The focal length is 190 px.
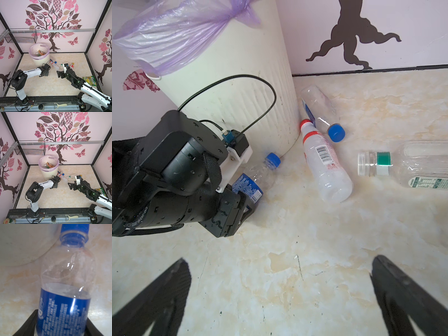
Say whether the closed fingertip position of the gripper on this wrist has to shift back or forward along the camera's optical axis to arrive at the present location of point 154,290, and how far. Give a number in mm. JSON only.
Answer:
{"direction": "back", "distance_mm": 22}

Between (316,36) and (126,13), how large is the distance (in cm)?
58.4

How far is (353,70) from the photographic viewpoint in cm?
54.6

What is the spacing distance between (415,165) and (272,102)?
0.247 metres

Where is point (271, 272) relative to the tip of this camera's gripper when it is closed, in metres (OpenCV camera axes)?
(-0.013, 0.113, 0.219)

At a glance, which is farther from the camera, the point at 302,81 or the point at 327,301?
the point at 302,81

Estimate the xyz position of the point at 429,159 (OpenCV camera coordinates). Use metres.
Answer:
(0.219, -0.012, 0.275)

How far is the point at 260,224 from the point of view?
1.203ft

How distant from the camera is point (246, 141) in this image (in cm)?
30.7

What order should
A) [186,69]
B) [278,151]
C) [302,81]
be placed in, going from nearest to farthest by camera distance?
1. [186,69]
2. [278,151]
3. [302,81]

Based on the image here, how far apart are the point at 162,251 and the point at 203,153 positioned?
33.8cm

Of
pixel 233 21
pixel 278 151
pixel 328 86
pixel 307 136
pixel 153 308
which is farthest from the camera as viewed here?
pixel 328 86

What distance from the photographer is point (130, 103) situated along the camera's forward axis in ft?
1.994

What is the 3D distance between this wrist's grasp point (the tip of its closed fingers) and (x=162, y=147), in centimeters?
14.5

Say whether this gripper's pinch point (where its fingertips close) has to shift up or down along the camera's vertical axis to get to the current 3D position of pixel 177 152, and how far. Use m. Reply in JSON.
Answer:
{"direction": "up", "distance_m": 0.060}

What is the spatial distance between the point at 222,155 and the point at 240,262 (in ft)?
0.717

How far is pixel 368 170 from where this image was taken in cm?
31.0

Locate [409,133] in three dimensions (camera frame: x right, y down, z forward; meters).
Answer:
(0.250, -0.064, 0.362)

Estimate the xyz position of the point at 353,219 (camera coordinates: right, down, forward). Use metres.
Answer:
(0.121, 0.079, 0.315)

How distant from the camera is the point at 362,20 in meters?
0.456

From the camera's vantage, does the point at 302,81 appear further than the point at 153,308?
Yes

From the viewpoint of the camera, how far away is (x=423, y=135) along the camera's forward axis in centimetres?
34.9

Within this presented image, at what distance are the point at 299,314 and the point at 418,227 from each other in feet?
0.681

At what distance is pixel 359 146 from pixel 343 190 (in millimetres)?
128

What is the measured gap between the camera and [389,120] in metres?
0.392

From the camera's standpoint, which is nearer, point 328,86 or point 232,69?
point 232,69

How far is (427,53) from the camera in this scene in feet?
1.462
